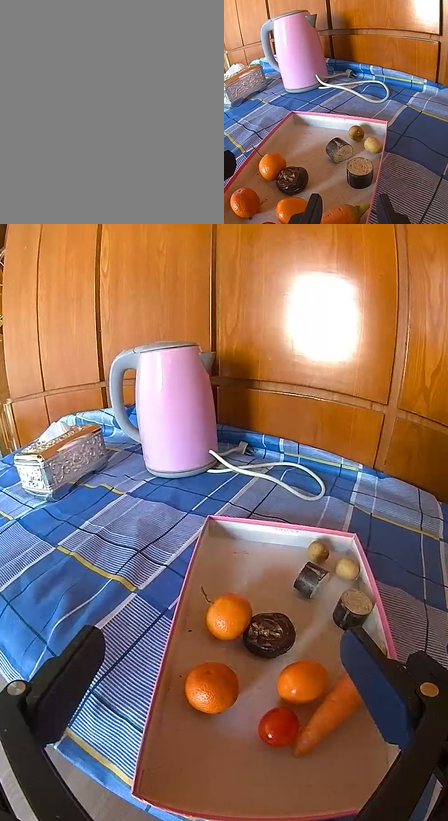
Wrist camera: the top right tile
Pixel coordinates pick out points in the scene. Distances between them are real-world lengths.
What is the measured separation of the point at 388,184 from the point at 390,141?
0.093 m

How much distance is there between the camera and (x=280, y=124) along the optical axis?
12.91 inches

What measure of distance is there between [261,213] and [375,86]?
417 millimetres

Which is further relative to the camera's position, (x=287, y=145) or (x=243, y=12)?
(x=243, y=12)

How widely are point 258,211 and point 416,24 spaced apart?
1.779ft

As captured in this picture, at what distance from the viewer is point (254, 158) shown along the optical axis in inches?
10.31

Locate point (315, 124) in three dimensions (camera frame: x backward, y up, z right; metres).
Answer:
(-0.353, -0.023, -0.040)

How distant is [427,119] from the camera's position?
1.136 ft

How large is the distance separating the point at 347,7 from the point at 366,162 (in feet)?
1.703

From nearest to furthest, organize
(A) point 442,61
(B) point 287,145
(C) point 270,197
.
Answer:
(C) point 270,197 → (B) point 287,145 → (A) point 442,61

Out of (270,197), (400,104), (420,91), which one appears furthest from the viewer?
(420,91)

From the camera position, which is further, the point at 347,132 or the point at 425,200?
the point at 347,132

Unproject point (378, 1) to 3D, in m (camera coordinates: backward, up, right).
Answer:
(-0.470, 0.337, 0.115)

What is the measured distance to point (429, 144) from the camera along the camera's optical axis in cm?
28.5

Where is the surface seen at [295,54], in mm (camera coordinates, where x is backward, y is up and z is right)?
(-494, 164, -114)

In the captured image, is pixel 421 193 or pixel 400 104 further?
pixel 400 104

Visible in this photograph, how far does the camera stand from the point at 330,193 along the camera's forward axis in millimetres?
217

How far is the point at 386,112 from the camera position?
38.2cm

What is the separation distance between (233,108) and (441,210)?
601mm

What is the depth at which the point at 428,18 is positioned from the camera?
406 mm

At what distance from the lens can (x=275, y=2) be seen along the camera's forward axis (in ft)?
2.376

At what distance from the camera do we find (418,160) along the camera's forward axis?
0.257 meters

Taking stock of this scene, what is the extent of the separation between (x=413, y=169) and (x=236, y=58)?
1.386m
